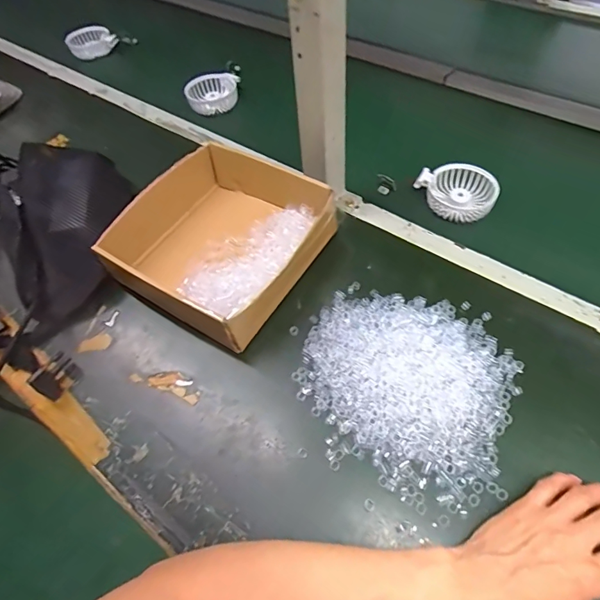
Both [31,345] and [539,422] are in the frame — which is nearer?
[539,422]

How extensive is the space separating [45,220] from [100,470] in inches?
11.60

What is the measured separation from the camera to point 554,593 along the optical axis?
0.277 meters

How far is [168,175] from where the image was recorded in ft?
1.723

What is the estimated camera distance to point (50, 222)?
0.505m

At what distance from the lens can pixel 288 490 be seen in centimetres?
37.4

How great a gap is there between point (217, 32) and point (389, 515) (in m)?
1.271

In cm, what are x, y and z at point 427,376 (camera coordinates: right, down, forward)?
(11.9, 7.1, 38.8)

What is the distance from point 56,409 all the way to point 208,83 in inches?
23.89

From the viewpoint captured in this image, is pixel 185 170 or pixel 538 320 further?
pixel 185 170

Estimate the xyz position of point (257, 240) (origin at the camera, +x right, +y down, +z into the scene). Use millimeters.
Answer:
(-51, -72, 511)

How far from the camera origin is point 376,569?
0.305 metres

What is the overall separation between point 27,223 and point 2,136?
1.278 ft

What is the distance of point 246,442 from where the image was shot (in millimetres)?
401

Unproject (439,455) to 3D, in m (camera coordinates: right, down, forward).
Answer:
(0.122, 0.136, 0.365)

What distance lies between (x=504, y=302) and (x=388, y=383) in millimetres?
171

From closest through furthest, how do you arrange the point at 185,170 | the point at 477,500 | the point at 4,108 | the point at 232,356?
the point at 477,500 < the point at 232,356 < the point at 185,170 < the point at 4,108

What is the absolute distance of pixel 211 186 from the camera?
0.577 metres

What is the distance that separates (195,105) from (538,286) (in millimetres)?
623

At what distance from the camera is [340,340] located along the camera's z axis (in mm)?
431

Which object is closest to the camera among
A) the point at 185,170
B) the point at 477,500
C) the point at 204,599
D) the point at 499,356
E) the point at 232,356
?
the point at 204,599

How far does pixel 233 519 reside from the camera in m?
0.365

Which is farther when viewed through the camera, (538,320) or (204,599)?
(538,320)
